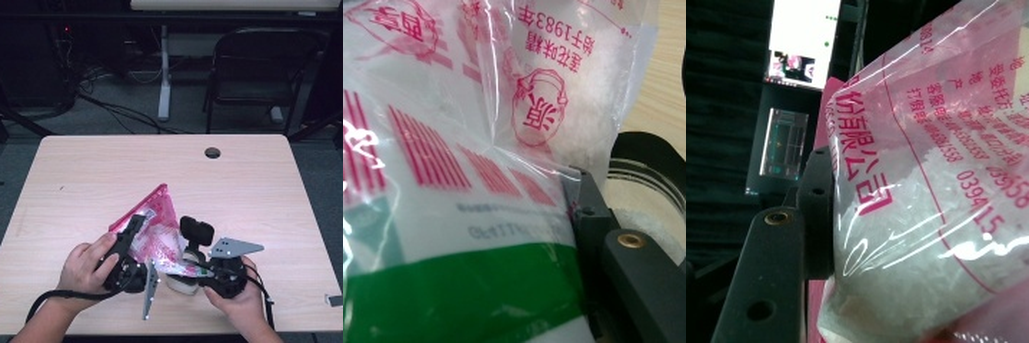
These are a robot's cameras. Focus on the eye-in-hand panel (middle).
Q1. What distance separates the point at (666, 203) from the point at (610, 174)?
A. 3.7 centimetres
B. 5.2 centimetres
C. 2.6 centimetres
D. 7.4 centimetres
A1. C

Q2. Depth reading at the point at (646, 80)?
A. 28.0 centimetres
B. 46.1 centimetres
C. 17.0 centimetres
A2. A

Q3. What distance separates the point at (632, 113) from the camera?
A. 46.7 centimetres
B. 7.6 centimetres
C. 13.9 centimetres
D. 25.5 centimetres
A3. D

Q4. What's the camera depth reading for the point at (610, 174)?
A. 11.9 centimetres
B. 17.6 centimetres
C. 26.1 centimetres
A4. A

